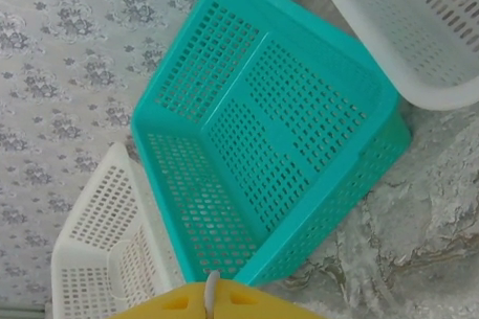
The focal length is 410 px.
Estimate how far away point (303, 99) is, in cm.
48.1
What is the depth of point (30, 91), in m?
0.598
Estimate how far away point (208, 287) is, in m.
0.086
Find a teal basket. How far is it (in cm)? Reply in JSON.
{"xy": [267, 124], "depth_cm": 51.8}
